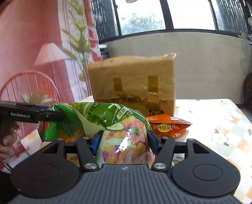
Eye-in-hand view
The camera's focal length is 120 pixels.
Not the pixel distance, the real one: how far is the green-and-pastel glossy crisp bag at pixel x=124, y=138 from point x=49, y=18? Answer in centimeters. About 82.8 centimetres apart.
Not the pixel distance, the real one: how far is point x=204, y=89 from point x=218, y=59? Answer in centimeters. About 49.7 centimetres apart.
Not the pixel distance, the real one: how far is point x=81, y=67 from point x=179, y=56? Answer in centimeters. About 119.4 centimetres apart.
